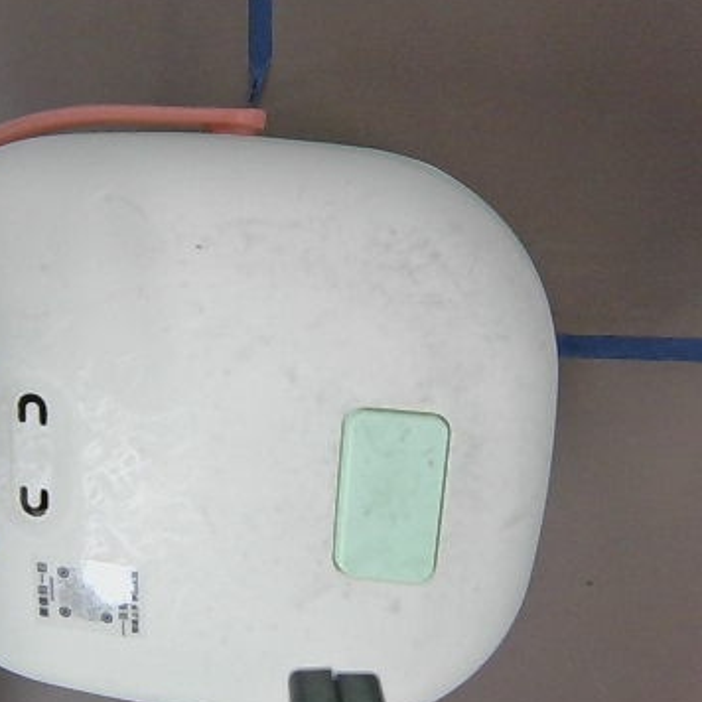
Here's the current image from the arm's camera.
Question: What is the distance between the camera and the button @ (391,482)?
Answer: 223 mm

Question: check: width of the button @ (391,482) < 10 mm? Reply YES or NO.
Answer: NO

